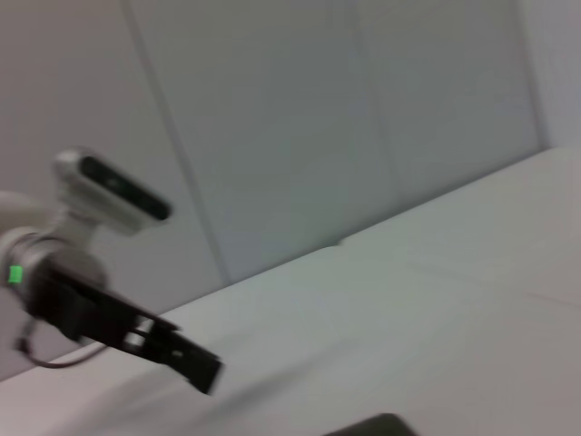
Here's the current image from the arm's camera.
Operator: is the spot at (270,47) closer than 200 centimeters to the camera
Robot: Yes.
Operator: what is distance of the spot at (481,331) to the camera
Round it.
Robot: 57 centimeters.
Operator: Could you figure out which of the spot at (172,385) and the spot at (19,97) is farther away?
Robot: The spot at (19,97).
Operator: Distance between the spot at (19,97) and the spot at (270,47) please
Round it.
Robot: 39 centimeters.
